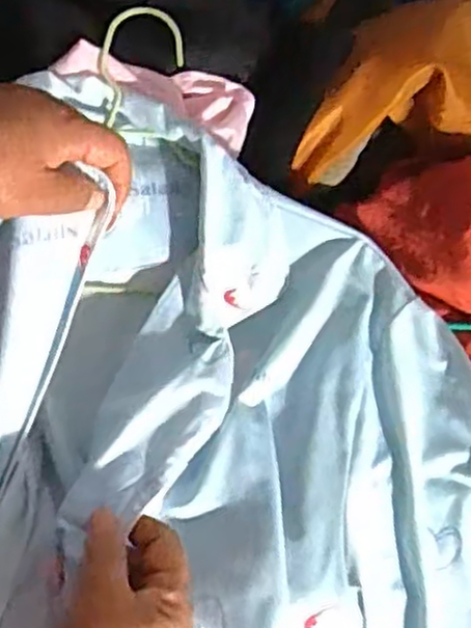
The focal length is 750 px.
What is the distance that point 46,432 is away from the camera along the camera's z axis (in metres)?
0.492

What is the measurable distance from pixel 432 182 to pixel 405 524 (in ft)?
0.797

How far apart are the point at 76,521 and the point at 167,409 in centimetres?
8.5

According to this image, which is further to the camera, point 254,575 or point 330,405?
point 330,405

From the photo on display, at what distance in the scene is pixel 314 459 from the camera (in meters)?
0.491

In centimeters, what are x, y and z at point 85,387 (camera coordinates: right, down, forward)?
(-9.9, 4.9, 50.2)

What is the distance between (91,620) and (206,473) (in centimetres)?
12.7

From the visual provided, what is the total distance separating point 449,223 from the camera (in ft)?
1.738

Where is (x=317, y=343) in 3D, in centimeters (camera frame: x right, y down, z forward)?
(5.8, 2.0, 52.5)

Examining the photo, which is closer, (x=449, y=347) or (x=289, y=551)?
(x=289, y=551)

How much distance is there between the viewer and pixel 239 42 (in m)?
0.553

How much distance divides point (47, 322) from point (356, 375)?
0.208 meters

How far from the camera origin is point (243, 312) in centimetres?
51.1

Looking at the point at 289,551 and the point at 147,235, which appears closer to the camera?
the point at 289,551

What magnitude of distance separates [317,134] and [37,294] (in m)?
0.240

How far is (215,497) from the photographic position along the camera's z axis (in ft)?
1.592

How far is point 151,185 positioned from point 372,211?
0.165 metres

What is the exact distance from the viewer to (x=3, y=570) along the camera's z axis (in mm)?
453

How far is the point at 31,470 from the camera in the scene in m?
0.480

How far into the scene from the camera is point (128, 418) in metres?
0.473

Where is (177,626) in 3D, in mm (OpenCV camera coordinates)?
(-30, 164, 401)
